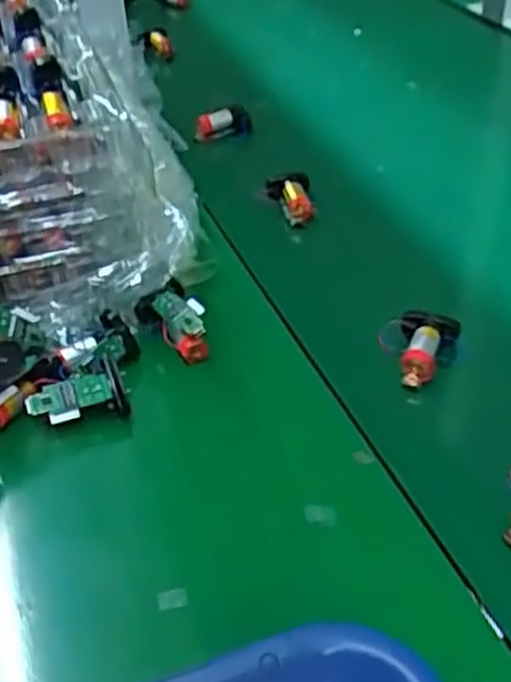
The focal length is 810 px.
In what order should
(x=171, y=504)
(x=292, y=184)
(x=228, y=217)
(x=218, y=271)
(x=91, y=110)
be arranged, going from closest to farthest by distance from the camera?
1. (x=91, y=110)
2. (x=218, y=271)
3. (x=292, y=184)
4. (x=171, y=504)
5. (x=228, y=217)

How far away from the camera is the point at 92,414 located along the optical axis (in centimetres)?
42.6

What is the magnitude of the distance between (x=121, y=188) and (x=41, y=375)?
113 mm

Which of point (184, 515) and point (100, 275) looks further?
point (184, 515)

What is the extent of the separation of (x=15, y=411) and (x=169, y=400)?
195mm

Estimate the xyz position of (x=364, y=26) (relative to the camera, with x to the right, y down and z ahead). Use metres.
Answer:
(0.119, -0.348, 0.905)

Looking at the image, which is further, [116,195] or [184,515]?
[184,515]

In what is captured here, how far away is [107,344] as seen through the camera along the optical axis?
45.0 centimetres

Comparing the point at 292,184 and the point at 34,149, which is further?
the point at 292,184

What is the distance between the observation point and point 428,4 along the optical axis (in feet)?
3.10

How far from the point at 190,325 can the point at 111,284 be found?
0.05m

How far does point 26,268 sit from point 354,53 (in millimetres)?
527

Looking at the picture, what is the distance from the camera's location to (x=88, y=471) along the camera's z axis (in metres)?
0.63

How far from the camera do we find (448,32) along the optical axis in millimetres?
877

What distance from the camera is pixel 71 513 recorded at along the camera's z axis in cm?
64.0

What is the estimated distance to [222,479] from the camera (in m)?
0.65

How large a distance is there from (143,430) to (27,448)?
0.19 meters

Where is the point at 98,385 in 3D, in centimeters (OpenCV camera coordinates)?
(-8.3, 2.3, 42.1)

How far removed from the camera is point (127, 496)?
2.124ft

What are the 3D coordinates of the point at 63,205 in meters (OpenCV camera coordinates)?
(-0.106, -0.074, 0.436)

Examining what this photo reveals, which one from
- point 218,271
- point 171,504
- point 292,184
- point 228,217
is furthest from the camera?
point 228,217

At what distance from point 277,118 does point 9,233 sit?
1.251 feet

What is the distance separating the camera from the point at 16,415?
423mm
